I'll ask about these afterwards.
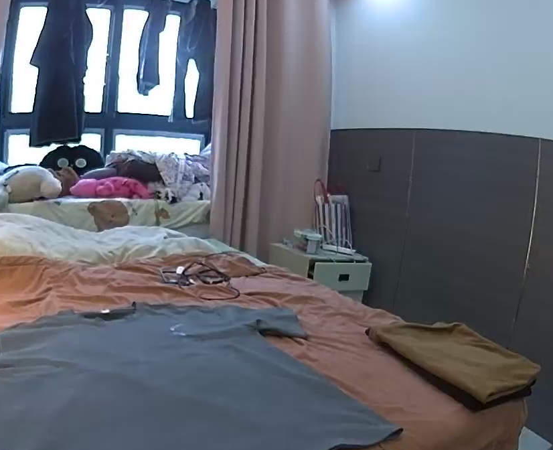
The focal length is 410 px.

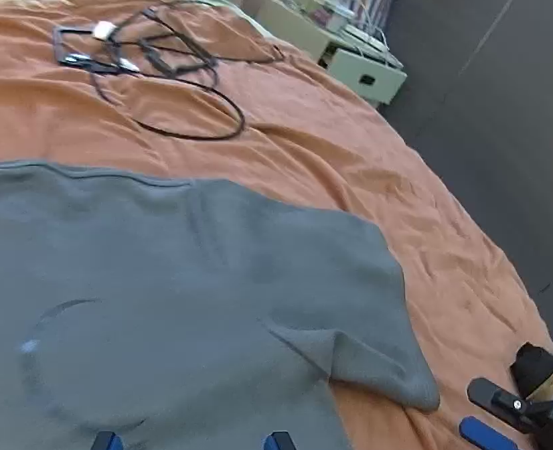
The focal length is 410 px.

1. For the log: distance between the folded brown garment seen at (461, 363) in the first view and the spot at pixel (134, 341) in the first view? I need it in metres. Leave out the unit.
0.66
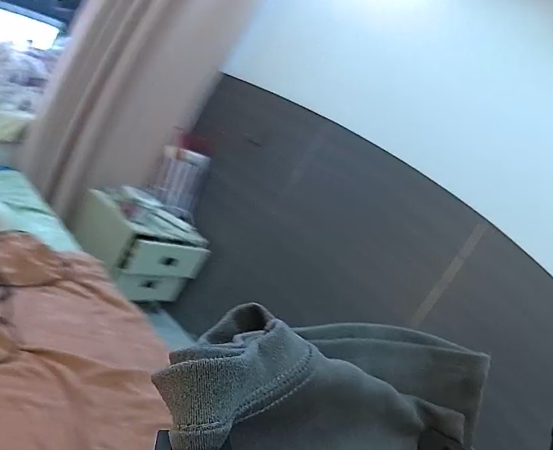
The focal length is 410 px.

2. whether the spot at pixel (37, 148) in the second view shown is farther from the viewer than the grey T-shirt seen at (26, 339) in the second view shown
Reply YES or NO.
YES
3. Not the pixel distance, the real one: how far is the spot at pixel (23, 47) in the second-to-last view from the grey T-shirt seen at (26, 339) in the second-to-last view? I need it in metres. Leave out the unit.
0.41
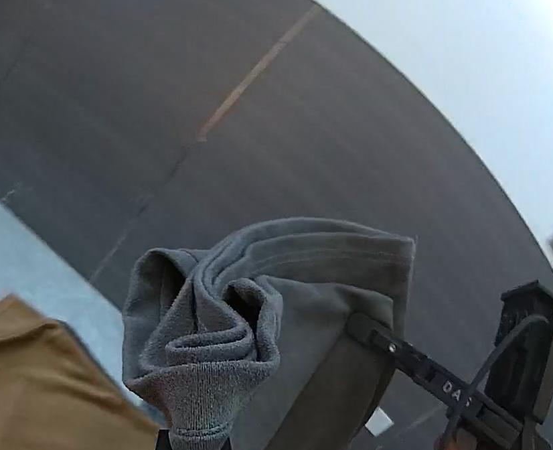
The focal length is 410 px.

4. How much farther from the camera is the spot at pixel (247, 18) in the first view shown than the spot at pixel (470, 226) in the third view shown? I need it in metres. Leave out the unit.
0.74
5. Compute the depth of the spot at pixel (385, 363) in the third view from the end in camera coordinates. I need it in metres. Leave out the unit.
0.28
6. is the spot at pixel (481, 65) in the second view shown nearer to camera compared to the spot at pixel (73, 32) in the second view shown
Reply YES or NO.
NO
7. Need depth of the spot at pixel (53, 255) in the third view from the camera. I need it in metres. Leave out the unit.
0.91
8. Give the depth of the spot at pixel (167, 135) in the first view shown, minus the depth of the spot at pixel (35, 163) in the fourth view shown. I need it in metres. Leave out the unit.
1.85
